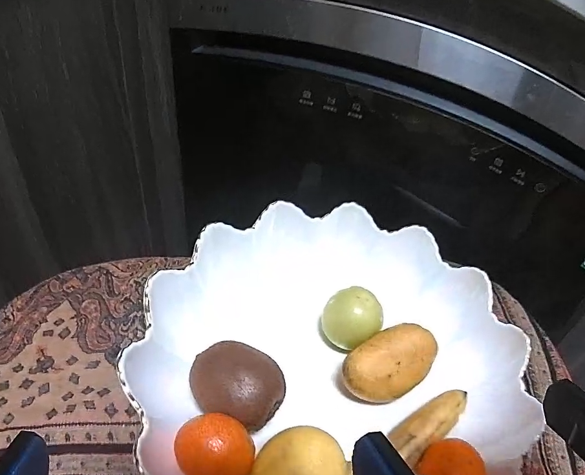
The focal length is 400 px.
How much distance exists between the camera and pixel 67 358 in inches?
10.49

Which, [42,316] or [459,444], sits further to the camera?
[42,316]

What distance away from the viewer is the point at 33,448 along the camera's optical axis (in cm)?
7.4

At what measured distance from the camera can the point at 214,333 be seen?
0.274 meters

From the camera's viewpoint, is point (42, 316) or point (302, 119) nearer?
point (42, 316)

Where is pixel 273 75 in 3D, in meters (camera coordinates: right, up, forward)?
(-0.012, 0.184, 0.426)

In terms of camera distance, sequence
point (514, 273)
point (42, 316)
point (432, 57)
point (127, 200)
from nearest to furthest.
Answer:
1. point (42, 316)
2. point (432, 57)
3. point (514, 273)
4. point (127, 200)

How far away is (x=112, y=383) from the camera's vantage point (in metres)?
0.256

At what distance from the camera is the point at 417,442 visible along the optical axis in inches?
8.95

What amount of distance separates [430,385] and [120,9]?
0.503 meters

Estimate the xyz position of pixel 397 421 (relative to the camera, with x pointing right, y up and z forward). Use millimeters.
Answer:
(82, -128, 263)

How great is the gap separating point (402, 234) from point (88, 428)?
0.951 ft

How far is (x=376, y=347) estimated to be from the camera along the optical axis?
0.862 feet

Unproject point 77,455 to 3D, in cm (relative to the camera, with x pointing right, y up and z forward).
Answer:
(-14.2, -14.5, 20.9)

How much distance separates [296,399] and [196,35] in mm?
403

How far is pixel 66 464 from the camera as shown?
202mm

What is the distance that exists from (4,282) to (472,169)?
520 mm

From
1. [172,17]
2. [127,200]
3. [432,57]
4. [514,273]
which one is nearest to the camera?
[432,57]

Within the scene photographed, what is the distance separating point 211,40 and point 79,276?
30.5cm

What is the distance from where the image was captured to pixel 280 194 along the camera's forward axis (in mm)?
531

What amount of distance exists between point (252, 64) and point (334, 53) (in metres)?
0.094

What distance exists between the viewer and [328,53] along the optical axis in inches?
15.52

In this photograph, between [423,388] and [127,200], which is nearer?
[423,388]
